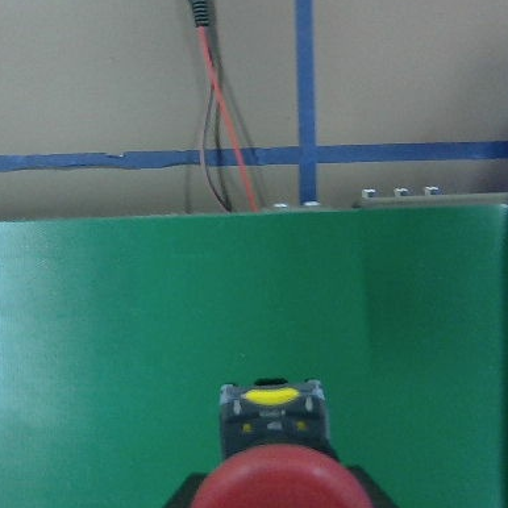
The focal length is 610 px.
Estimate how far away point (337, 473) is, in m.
0.126
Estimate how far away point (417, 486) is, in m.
0.272
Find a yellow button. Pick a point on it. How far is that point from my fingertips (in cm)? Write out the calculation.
Where the fingertips would meet: at (274, 503), depth ≈ 16.0 cm
Yellow button: at (261, 396), depth ≈ 16.0 cm
Forward = object depth - fingertip depth = 16.0 - 16.0 = 0.0 cm
Right of the fingertips ≈ -0.3 cm
Down from the fingertips ≈ -2.8 cm
Straight-line distance = √(forward² + right² + down²) = √(0.0² + (-0.3)² + (-2.8)²) = 2.8 cm
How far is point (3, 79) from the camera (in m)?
0.350
